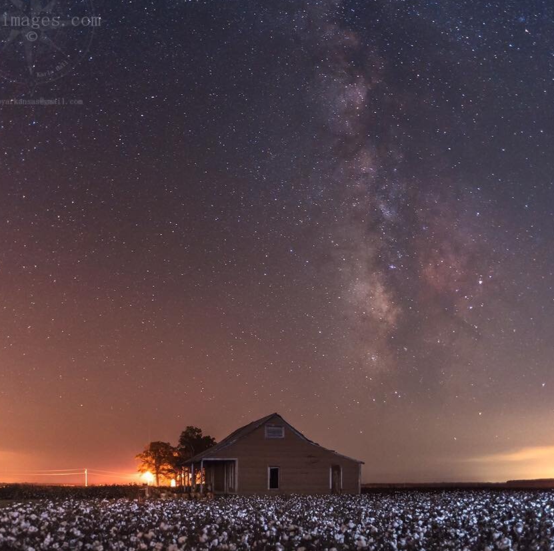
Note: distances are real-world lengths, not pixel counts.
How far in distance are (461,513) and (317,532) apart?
836 cm

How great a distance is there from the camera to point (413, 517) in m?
20.1

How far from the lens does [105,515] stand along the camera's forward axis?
18558 mm

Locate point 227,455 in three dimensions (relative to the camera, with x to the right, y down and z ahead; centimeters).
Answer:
(-314, 1134, 4829)

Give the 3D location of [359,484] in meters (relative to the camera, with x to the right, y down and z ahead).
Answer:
(5.59, 14.19, 52.27)

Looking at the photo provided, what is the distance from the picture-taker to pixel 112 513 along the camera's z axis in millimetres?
18935

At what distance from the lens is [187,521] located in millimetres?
18016

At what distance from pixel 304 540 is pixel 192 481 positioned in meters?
38.5

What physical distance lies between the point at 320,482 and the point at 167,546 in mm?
38806

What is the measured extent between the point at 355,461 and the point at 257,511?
31624mm

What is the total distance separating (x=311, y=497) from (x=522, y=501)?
14278 millimetres

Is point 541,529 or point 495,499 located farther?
point 495,499

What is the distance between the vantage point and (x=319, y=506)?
2656 centimetres

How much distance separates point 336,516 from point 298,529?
5.73 metres

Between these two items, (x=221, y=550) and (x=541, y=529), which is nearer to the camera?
(x=221, y=550)

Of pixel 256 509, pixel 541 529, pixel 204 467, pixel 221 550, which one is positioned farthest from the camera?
pixel 204 467

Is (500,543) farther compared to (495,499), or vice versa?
(495,499)

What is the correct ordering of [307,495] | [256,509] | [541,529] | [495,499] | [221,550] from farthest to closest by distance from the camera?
[307,495], [495,499], [256,509], [541,529], [221,550]

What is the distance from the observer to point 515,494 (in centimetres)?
4007

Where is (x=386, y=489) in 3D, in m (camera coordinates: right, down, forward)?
(8.51, 16.73, 60.12)

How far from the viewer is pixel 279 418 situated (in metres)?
50.2

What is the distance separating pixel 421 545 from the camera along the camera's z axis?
13150 mm

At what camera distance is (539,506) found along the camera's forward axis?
24885mm
